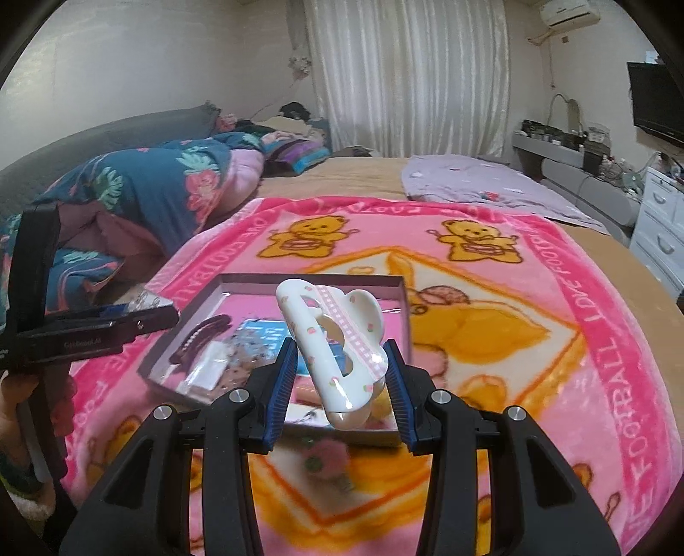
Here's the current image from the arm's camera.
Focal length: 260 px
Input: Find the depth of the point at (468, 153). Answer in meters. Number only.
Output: 2.271
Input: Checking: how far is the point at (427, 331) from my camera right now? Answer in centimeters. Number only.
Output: 31.8
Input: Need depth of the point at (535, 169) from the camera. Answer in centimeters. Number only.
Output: 190.1
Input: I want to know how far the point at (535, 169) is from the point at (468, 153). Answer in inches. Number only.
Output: 29.3
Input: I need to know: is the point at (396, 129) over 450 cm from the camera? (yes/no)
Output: no
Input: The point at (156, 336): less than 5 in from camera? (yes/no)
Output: no
